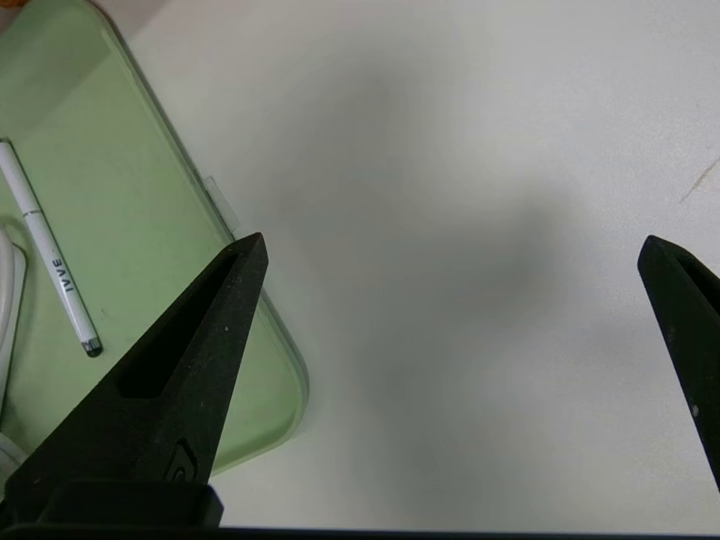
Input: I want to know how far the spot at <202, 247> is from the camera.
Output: Estimated at 27.0 cm.
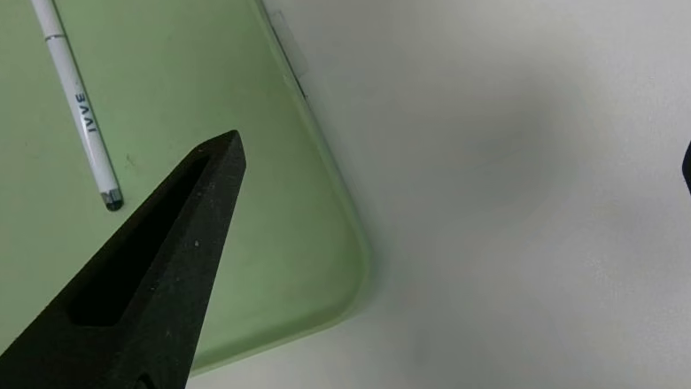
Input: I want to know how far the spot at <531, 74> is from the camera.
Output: Estimated at 22.4 cm.
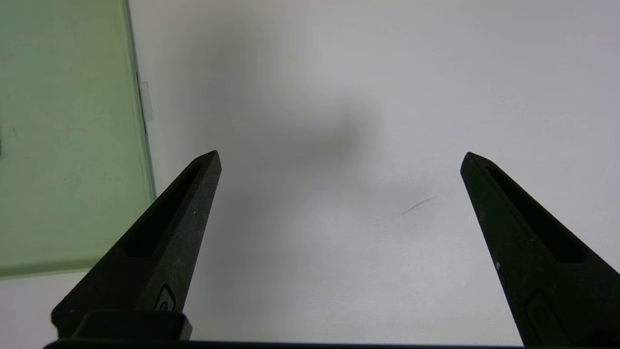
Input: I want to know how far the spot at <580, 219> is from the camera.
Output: Estimated at 23.4 cm.
